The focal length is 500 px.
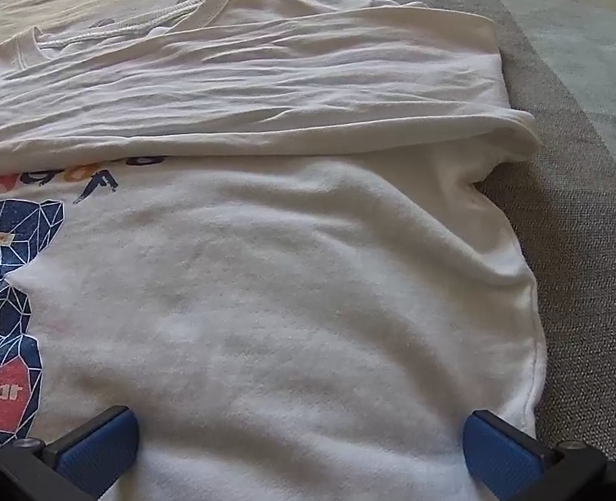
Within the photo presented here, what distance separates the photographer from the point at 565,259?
0.585 feet

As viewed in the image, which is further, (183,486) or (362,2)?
(362,2)

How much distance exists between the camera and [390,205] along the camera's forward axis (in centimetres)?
18.4

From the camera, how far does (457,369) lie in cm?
14.8

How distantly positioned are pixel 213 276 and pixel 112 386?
0.051m

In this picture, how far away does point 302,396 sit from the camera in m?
0.145

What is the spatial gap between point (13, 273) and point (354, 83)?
18.0 centimetres

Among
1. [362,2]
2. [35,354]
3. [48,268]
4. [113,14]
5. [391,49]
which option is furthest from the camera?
[113,14]

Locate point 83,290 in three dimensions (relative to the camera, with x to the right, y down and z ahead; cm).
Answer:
(-8.3, 1.3, 17.3)

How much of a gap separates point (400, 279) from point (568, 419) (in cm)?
7.3

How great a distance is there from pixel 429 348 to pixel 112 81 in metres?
0.233

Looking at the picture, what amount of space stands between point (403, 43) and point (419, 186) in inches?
4.80

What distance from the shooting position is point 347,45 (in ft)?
0.897

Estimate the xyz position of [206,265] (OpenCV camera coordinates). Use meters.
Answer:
(-0.036, 0.005, 0.177)

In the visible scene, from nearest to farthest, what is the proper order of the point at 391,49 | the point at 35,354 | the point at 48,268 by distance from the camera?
the point at 35,354 < the point at 48,268 < the point at 391,49

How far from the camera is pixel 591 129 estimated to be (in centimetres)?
23.1

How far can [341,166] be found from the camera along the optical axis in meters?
0.200

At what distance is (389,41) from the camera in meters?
0.272

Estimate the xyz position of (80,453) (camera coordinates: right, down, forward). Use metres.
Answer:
(-0.049, 0.042, 0.094)

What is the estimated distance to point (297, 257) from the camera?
177 mm

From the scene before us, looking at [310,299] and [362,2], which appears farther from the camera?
[362,2]

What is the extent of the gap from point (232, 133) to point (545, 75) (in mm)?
188

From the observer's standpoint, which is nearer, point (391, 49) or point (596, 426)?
point (596, 426)
